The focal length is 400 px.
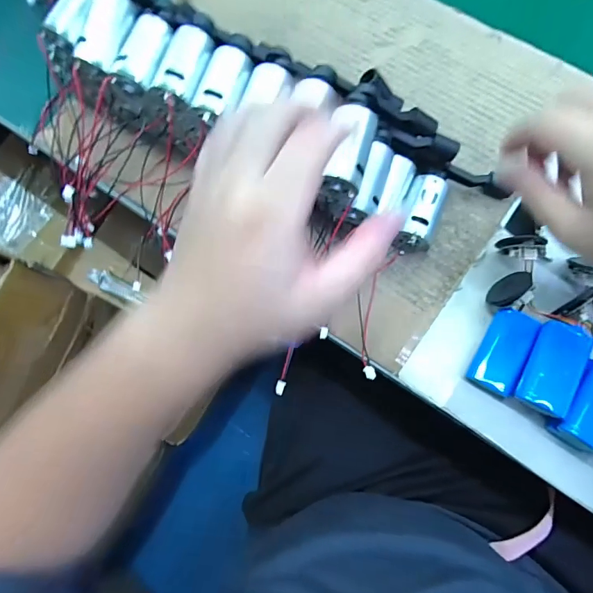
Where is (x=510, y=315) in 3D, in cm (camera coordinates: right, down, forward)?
(17.6, 1.6, 33.6)

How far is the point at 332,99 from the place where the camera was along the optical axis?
1.015 feet

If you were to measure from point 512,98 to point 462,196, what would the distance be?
0.397 ft

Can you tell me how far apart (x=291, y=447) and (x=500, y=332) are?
0.795 feet

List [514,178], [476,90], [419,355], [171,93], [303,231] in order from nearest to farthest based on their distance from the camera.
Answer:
[303,231] → [514,178] → [171,93] → [419,355] → [476,90]

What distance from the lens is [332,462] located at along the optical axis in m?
0.448

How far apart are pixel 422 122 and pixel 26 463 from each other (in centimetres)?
36.2

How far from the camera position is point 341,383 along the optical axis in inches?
18.15

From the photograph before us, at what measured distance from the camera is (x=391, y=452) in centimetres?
45.7

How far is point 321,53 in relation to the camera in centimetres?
41.6

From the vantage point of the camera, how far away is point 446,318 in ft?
1.151

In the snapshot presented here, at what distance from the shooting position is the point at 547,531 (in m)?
0.399

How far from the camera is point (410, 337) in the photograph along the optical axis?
13.75 inches

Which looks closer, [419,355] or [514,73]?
[419,355]

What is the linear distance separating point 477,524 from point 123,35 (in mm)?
558

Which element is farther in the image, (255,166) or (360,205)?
(360,205)

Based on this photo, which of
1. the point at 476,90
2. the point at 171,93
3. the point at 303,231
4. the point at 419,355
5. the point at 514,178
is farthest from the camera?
the point at 476,90

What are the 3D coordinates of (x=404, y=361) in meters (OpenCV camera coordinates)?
(0.092, 0.056, 0.347)

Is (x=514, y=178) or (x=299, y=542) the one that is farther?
(x=299, y=542)

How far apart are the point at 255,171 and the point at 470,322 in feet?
0.812

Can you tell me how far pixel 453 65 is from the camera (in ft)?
1.358

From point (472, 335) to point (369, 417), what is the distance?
0.171m

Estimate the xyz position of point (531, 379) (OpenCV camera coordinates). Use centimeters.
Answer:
(18.2, 6.4, 31.5)
